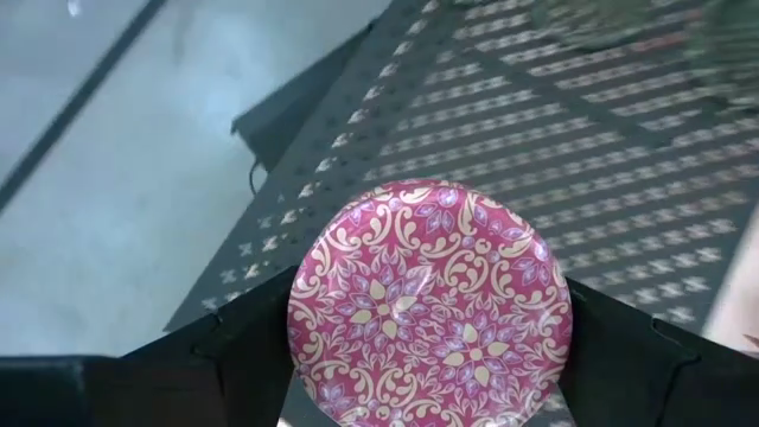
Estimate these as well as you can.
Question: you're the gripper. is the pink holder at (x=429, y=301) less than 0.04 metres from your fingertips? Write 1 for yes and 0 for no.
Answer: 1

